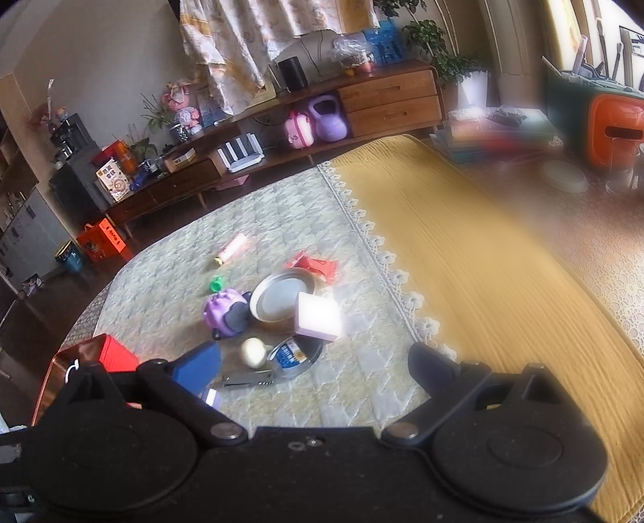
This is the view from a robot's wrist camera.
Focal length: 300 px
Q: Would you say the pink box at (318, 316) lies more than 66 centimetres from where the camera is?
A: no
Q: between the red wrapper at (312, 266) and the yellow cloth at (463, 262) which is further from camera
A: red wrapper
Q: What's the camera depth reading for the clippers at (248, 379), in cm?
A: 27.3
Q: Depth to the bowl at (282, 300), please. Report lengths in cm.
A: 31.3
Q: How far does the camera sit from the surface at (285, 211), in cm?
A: 48.4
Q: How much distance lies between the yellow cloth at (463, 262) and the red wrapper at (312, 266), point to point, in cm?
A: 16.5
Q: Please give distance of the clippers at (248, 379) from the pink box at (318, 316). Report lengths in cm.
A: 9.2
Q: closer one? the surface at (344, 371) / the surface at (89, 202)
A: surface at (344, 371)
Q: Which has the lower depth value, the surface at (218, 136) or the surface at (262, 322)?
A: surface at (262, 322)
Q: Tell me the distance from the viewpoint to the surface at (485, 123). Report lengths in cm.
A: 38.8
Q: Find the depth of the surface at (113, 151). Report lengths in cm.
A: 183.0
